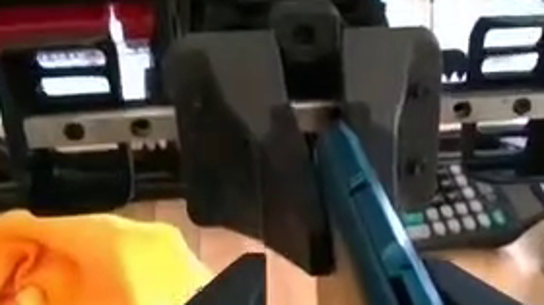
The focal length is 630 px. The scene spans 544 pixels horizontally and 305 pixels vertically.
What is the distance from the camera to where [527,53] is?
0.20 meters

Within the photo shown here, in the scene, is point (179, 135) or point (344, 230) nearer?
point (344, 230)

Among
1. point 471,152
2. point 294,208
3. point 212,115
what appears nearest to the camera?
point 294,208

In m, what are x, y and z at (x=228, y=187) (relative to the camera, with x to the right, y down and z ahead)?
(-0.012, 0.010, 0.183)

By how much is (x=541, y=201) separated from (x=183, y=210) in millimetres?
347

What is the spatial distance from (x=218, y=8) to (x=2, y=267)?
0.38 m

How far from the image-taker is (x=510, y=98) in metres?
0.20

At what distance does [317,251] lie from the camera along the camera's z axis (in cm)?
12.6

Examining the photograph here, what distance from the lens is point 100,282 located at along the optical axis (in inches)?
17.79

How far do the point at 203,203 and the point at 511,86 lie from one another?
0.11 meters

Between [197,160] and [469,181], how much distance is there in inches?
19.53

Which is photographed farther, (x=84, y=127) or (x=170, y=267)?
(x=170, y=267)

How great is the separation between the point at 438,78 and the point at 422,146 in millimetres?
20

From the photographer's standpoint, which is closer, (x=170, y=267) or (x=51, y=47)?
(x=51, y=47)

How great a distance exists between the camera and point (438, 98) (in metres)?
0.18

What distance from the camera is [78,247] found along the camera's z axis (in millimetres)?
470

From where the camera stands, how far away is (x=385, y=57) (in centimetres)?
17.0

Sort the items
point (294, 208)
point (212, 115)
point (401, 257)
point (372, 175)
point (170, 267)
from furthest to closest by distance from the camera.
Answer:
point (170, 267)
point (212, 115)
point (294, 208)
point (372, 175)
point (401, 257)

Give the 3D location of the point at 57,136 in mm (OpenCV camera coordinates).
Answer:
(-65, -5, 194)

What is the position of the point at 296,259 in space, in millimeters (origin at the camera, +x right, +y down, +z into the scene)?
(5, 23, 137)

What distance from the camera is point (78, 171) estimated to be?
0.21 metres

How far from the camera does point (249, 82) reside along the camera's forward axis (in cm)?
16.6

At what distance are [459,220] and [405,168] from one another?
43.0 centimetres
